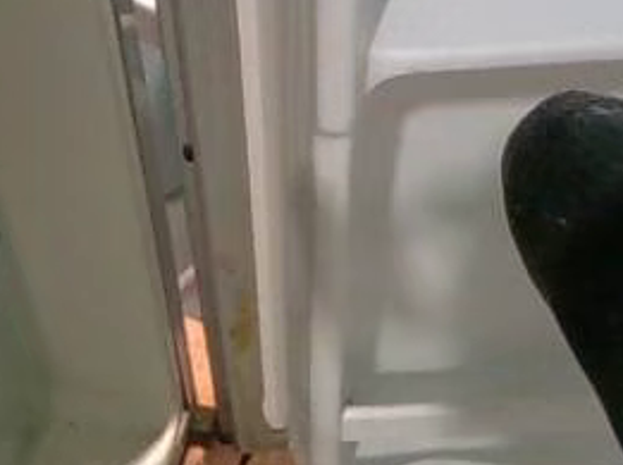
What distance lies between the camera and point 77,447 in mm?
630

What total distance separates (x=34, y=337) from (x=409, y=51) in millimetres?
372

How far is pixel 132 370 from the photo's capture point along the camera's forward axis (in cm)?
60.5

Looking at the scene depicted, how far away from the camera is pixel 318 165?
30.3 cm

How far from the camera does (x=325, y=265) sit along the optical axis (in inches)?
13.92

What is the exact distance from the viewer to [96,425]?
0.64 meters

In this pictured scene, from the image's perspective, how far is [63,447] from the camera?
629 mm

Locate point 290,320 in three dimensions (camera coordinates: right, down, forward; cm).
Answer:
(-1.0, 3.6, 40.9)

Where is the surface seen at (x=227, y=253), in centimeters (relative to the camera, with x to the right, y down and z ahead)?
(-4.3, 1.0, 49.3)

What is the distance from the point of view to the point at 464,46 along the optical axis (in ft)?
0.97

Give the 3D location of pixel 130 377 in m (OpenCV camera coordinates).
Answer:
(-0.115, 0.091, 0.612)

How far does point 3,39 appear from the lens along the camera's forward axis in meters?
0.39

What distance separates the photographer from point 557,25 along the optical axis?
0.30m

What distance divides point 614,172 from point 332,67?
0.618ft
